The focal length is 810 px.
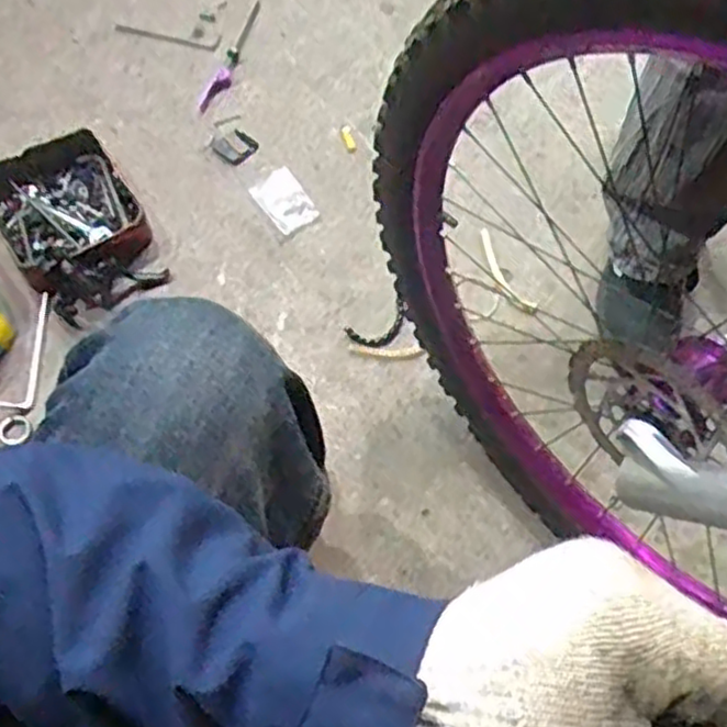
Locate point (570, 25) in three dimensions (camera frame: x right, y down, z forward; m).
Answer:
(0.116, -0.189, 0.451)

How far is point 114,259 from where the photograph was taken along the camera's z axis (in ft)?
3.080

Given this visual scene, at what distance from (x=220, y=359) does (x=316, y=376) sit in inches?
21.67

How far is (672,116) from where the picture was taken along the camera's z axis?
0.750m

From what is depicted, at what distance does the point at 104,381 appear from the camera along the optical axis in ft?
1.272

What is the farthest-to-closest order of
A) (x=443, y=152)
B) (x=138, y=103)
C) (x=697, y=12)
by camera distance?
1. (x=138, y=103)
2. (x=443, y=152)
3. (x=697, y=12)

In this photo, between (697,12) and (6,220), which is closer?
(697,12)

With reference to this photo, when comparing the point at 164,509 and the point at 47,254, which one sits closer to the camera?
the point at 164,509

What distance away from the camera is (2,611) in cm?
29.6

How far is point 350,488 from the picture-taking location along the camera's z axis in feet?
2.940

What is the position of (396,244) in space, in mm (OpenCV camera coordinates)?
(32, -114, 771)

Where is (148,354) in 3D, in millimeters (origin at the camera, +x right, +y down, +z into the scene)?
(-101, -4, 384)

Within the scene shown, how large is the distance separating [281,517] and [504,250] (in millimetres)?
658

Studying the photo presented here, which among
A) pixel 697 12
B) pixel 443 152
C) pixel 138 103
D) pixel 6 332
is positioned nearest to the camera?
pixel 697 12

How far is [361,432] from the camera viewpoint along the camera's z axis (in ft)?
3.031

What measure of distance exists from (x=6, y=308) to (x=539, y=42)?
699mm

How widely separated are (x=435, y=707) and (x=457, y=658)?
17mm

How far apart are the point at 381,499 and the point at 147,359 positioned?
547 mm

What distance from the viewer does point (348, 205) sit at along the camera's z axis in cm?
100.7

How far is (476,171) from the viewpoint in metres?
0.982

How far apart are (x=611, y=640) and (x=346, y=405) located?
700mm

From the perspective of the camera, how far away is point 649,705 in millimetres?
248

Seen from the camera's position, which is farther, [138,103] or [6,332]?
[138,103]
